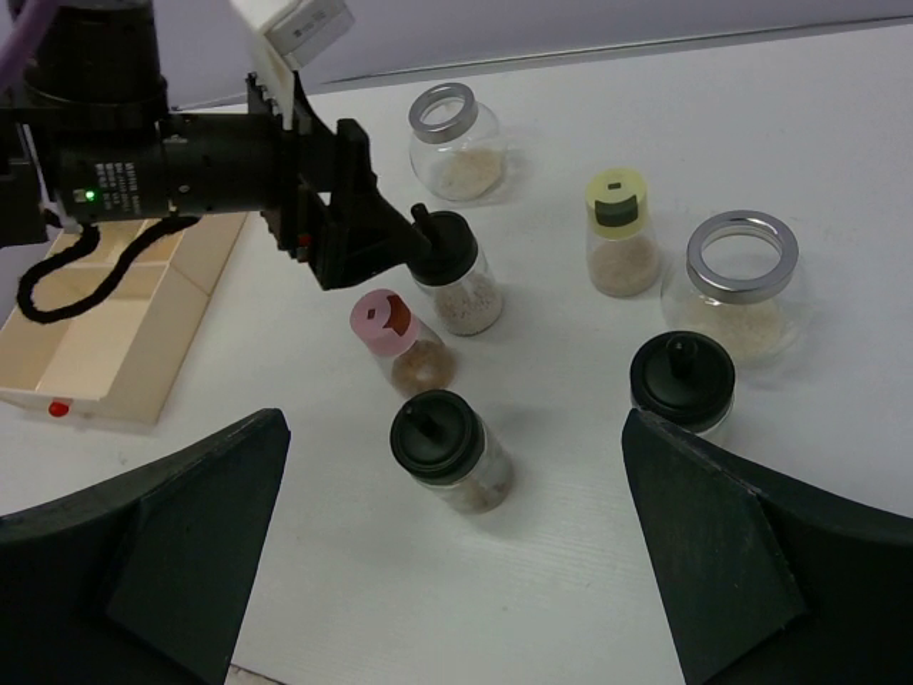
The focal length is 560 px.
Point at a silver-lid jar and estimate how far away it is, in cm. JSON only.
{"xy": [458, 146], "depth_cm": 55.3}
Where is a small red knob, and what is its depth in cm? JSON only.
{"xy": [59, 410], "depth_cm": 61.5}
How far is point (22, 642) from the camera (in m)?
0.06
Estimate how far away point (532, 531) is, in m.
0.43
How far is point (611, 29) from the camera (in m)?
0.67
